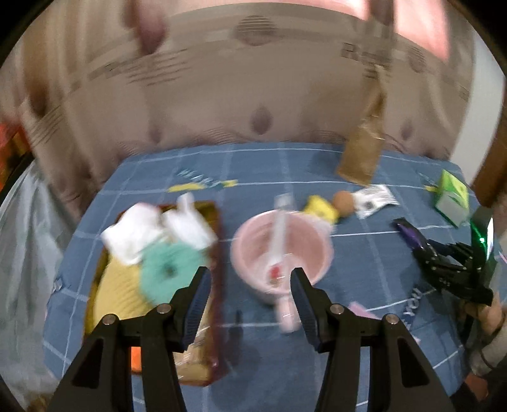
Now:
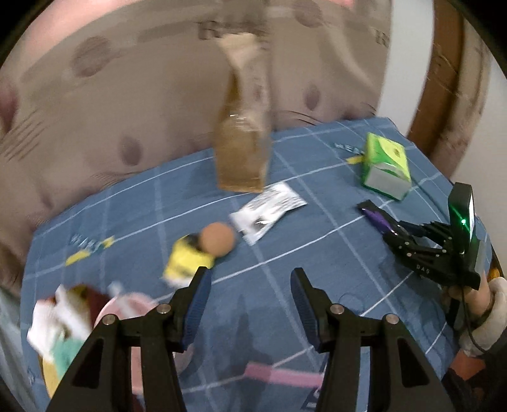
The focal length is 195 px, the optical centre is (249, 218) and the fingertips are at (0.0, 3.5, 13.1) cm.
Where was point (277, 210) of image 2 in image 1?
[381, 200]
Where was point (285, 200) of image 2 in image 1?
[386, 196]
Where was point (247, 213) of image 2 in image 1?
[360, 196]
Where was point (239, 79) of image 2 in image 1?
[383, 101]
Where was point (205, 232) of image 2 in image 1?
[338, 194]
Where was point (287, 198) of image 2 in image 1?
[387, 195]
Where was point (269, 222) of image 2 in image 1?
[376, 207]
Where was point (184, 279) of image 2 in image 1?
[322, 221]
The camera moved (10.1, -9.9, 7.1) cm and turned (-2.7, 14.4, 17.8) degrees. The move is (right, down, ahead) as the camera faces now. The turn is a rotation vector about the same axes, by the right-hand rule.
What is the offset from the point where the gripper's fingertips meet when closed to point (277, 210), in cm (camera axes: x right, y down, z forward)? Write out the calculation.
Match in image 1: (381, 200)
Lens distortion: too large to triangulate
Depth ≈ 28.4 cm
Right of the camera = (x − centre x) × depth ÷ focal length = (277 − 249) × 28.4 ÷ 195 = 4.1 cm
Down from the camera = (y − centre y) × depth ÷ focal length = (210 − 218) × 28.4 ÷ 195 = -1.2 cm
Offset = (right, down, depth) − fingertips = (4.1, -1.2, 28.4) − (0.0, 3.5, 13.1) = (4.1, -4.7, 15.3) cm
Is that point where the fingertips would close? no
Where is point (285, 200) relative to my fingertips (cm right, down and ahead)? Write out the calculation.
Match in image 1: (386, 196)
Lens distortion: too large to triangulate
Depth ≈ 29.6 cm
Right of the camera = (x − centre x) × depth ÷ focal length = (285 − 249) × 29.6 ÷ 195 = 5.5 cm
Down from the camera = (y − centre y) × depth ÷ focal length = (200 − 218) × 29.6 ÷ 195 = -2.7 cm
Offset = (right, down, depth) − fingertips = (5.5, -2.7, 29.6) − (0.0, 3.5, 13.1) = (5.5, -6.2, 16.5) cm
Is that point where the fingertips would close? no
